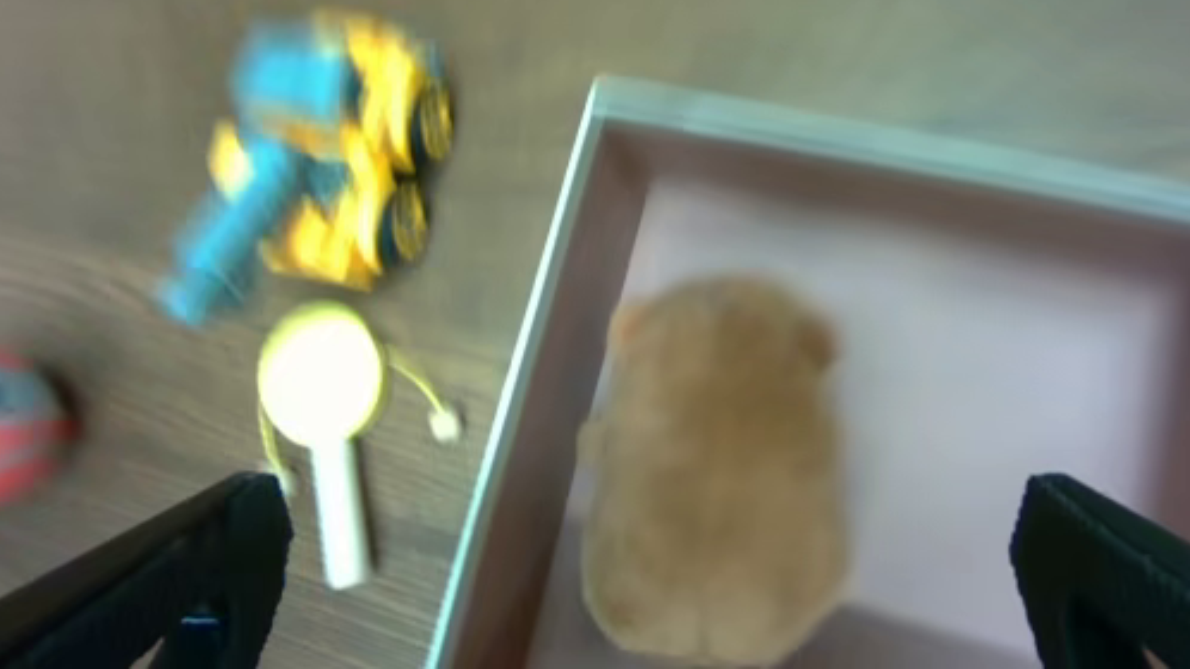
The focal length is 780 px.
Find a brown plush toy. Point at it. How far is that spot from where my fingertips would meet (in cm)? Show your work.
Where the fingertips would meet: pixel (636, 520), depth ~ 9.5 cm
Brown plush toy: pixel (710, 440), depth ~ 20.8 cm
Forward = object depth - fingertip depth = 20.8 - 9.5 = 11.3 cm
Right of the fingertips ~ 2.0 cm
Down from the fingertips ~ 2.0 cm
Distance = sqrt(forward**2 + right**2 + down**2) = sqrt(11.3**2 + 2.0**2 + 2.0**2) = 11.6 cm
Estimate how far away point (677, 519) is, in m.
0.203
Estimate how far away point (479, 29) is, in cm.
34.5
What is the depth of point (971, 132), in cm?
29.6
